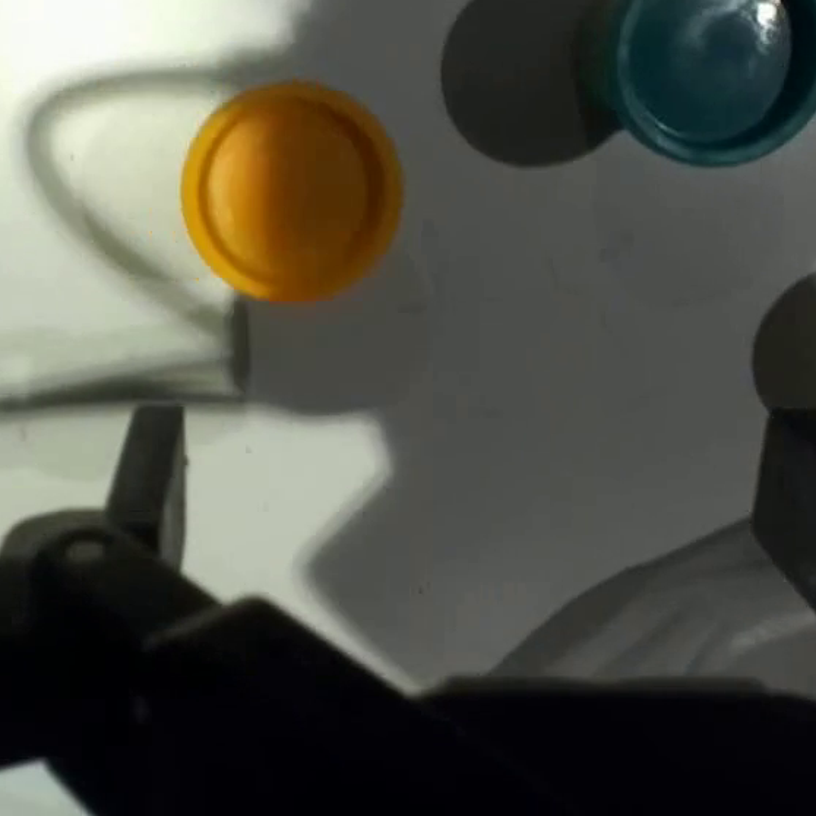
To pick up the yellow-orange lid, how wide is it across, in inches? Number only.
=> 2.0
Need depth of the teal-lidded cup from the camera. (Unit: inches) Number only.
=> 9.5
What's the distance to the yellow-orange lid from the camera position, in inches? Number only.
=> 9.7
